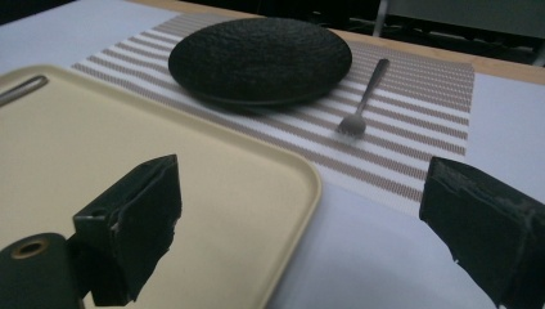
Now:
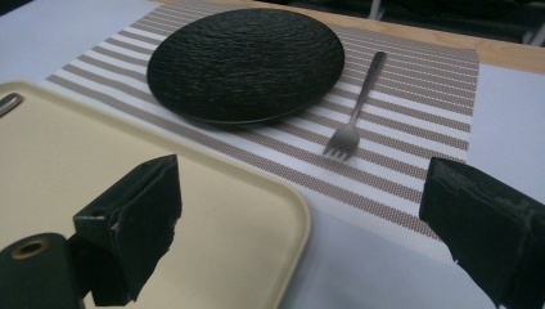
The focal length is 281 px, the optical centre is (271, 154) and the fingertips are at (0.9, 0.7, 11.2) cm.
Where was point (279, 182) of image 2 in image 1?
[295, 156]
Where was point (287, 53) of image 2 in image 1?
[298, 54]
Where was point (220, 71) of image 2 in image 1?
[236, 66]
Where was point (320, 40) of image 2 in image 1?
[329, 44]
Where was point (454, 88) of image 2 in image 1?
[452, 90]
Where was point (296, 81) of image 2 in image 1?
[306, 76]
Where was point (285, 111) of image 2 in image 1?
[296, 96]
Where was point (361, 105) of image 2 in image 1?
[367, 99]
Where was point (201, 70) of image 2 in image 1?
[218, 64]
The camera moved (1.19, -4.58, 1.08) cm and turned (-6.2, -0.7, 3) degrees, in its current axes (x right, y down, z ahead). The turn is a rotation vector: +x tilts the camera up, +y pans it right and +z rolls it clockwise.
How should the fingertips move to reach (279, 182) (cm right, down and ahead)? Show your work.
Match in image 1: (295, 156)
Lens distortion: small
With the camera's turn undone = (295, 156) rotated by (6.2, 0.7, -3) degrees = (298, 124)
Disparity in y = 124 - 182 = -58 px
Pixels from centre = 124 - 154 = -30 px
Depth = (focal length * move down - pixels from centre * move ahead) / disparity = (281 * (-4.58) - (-30) * 1.08) / (-58) = (-1286.98 - (-32.4)) / (-58) = -1254.58 / (-58) = 21.6 cm
Right of the camera = (x - centre x) * depth / focal length = (279 - 271) * 21.6 / 281 = 0.6 cm
Down from the camera = (y - centre y) * depth / focal length = (182 - 154) * 21.6 / 281 = 2.2 cm
From the fingertips = (right, down, depth) - fingertips = (0.6, 2.2, 21.6) - (0.9, 0.7, 11.2) = (-0.3, 1.5, 10.4) cm
If I closed now, would that point be between the fingertips? no
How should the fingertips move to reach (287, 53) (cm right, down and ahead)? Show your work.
Match in image 1: (298, 54)
Lens distortion: small
With the camera's turn undone = (298, 54) rotated by (6.2, 0.7, -3) degrees = (296, 17)
Disparity in y = 17 - 53 = -36 px
Pixels from centre = 17 - 154 = -137 px
Depth = (focal length * move down - pixels from centre * move ahead) / disparity = (281 * (-4.58) - (-137) * 1.08) / (-36) = (-1286.98 - (-147.96)) / (-36) = -1139.02 / (-36) = 31.6 cm
Right of the camera = (x - centre x) * depth / focal length = (287 - 271) * 31.6 / 281 = 1.8 cm
Down from the camera = (y - centre y) * depth / focal length = (53 - 154) * 31.6 / 281 = -11.4 cm
From the fingertips = (right, down, depth) - fingertips = (1.8, -11.4, 31.6) - (0.9, 0.7, 11.2) = (0.9, -12.1, 20.4) cm
If I closed now, would that point be between the fingertips? no
